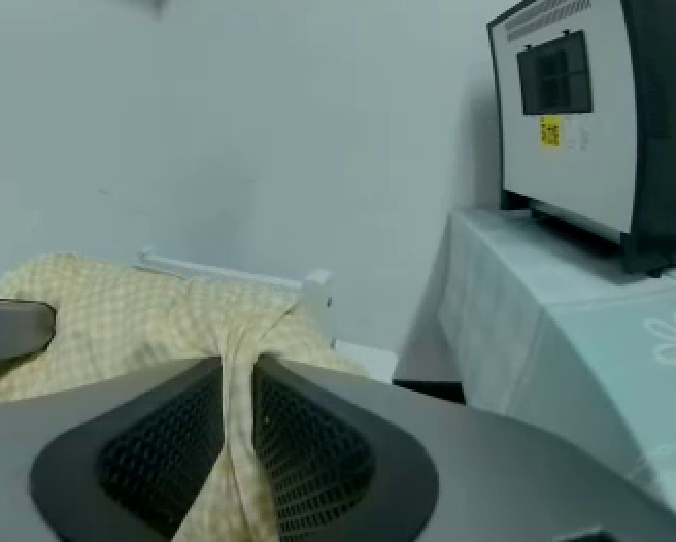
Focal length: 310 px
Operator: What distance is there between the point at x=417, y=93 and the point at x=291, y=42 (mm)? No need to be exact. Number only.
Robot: 419
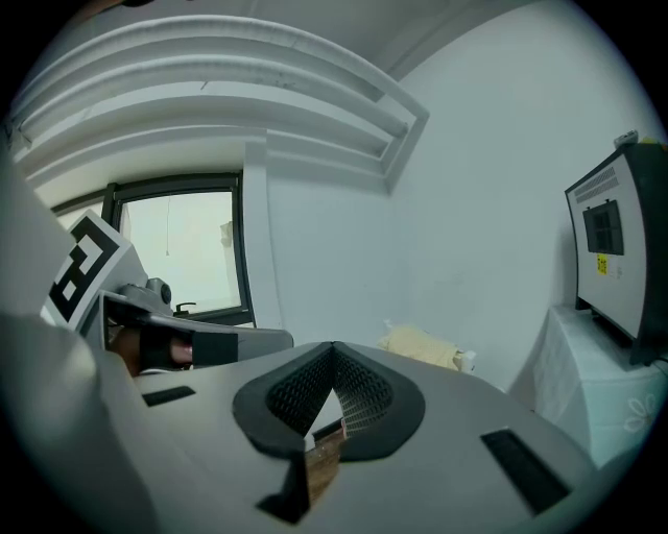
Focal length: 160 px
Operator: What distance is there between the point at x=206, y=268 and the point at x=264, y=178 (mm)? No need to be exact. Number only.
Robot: 616
